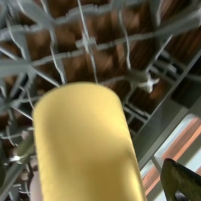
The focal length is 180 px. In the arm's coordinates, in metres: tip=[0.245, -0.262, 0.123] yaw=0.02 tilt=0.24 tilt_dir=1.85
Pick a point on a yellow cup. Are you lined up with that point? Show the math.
Yellow cup: pixel (82, 134)
Spot straight below the gripper: (80, 164)
Gap right in the image ≈ 0.000 m
Gap up in the image ≈ 0.012 m
Image right, in the arm's axes = (cos(yaw), sin(yaw)) = (cos(0.02), sin(0.02)) = (1.000, 0.020)
Image up, in the arm's axes = (-sin(yaw), cos(yaw)) = (-0.020, 1.000)
Move = gap right × image right + gap up × image up = 0.000 × (1.000, 0.020) + 0.012 × (-0.020, 1.000) = (0.000, 0.012) m
Goal = tip + move = (0.245, -0.262) + (0.000, 0.012) = (0.245, -0.250) m
Length of the move = √(0.000² + 0.012²) = 0.012 m
Lined up (within 0.02 m)? 0.012 < 0.02, so yes
